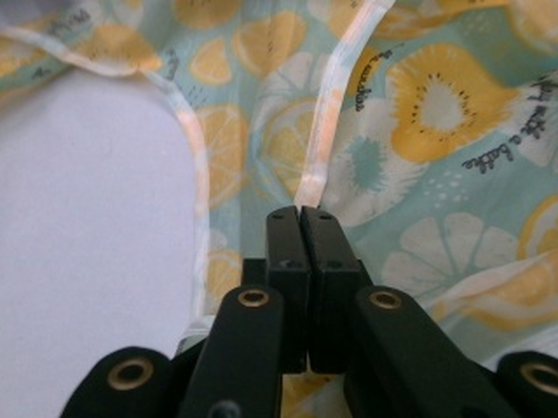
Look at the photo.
Query: Estimate depth: the pale handle strap near [332, 112]. [millimeters]
Result: 127mm
Query: Estimate depth: the surface at [328, 255]. [millimeters]
Result: 79mm
Query: Estimate depth: the surface at [203, 74]. [millimeters]
Result: 171mm
Query: Estimate depth: the surface at [384, 98]. [millimeters]
Result: 142mm
Query: Estimate depth: the surface at [82, 361]. [millimeters]
Result: 127mm
